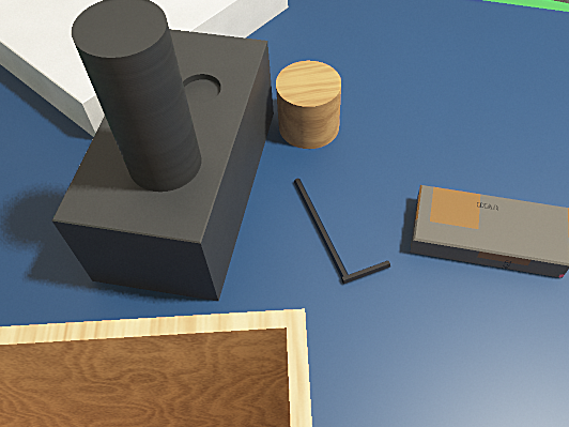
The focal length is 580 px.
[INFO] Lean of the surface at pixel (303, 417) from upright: 90 degrees
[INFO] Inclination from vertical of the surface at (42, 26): 90 degrees
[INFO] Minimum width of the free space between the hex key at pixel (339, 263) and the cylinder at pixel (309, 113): 21 millimeters
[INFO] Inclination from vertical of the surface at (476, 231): 90 degrees
